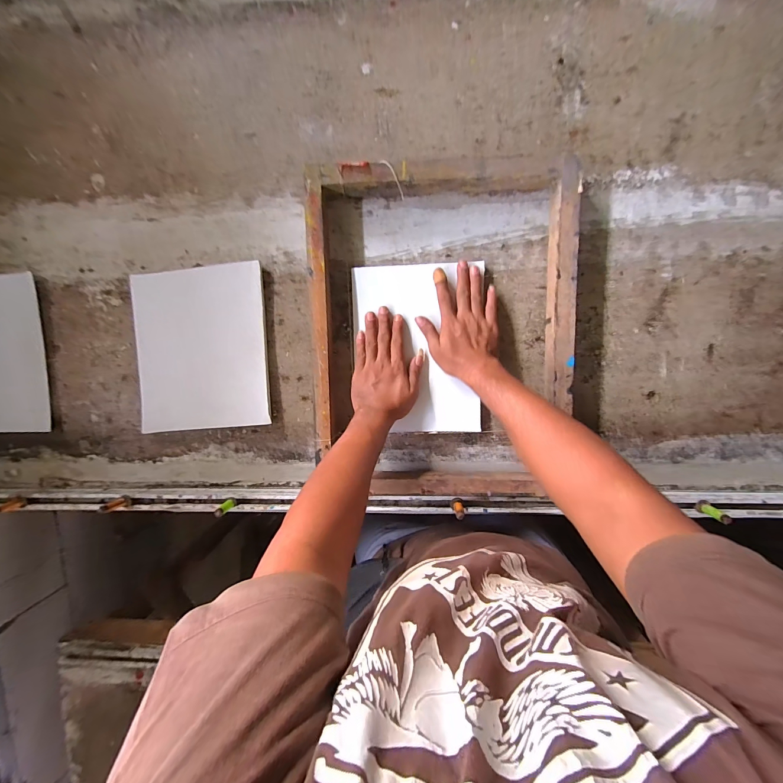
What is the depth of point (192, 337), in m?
0.557
